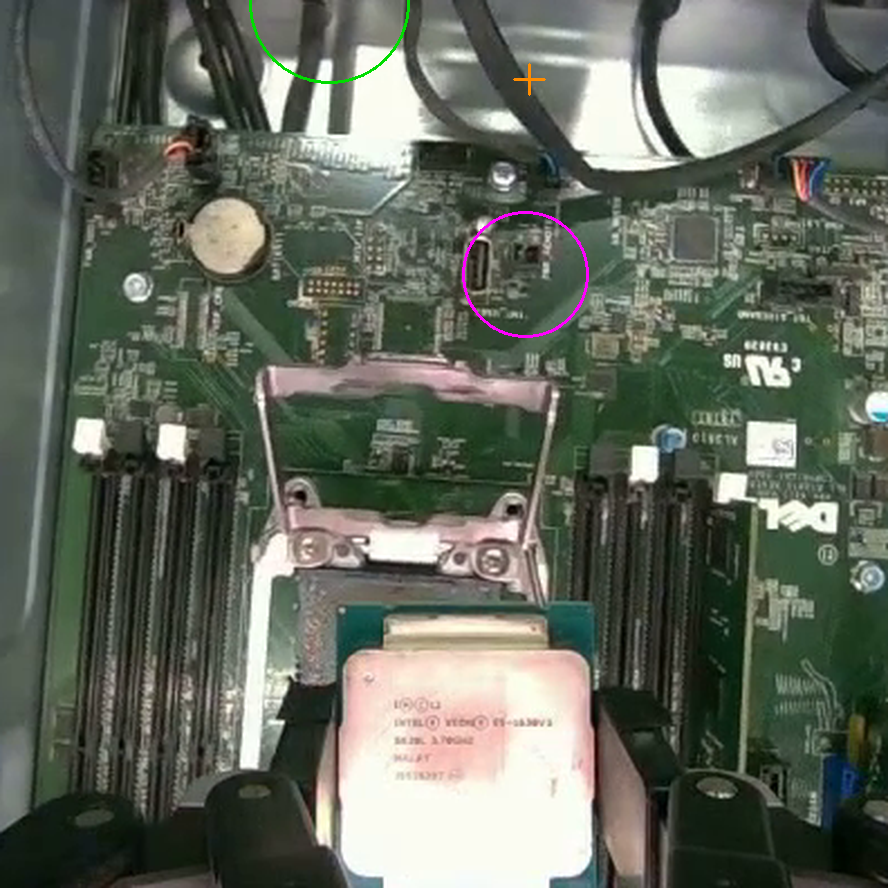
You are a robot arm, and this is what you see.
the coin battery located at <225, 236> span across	0.9 inches
